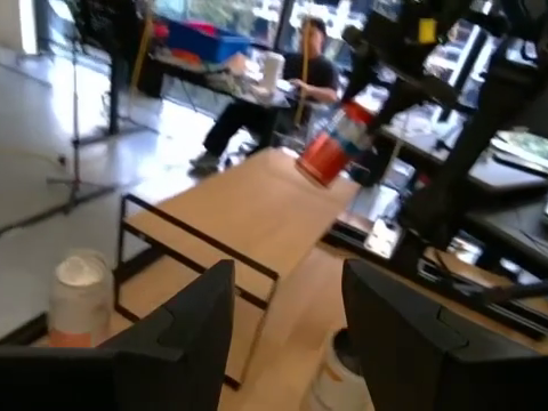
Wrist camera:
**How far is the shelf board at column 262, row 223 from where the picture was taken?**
49.5 centimeters

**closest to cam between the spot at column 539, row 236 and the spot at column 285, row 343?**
the spot at column 285, row 343

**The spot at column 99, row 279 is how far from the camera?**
37.0 centimeters

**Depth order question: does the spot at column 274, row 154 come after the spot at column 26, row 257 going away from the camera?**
no

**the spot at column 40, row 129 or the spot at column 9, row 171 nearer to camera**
the spot at column 9, row 171

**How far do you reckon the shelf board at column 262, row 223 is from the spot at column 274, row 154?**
26.5 centimeters

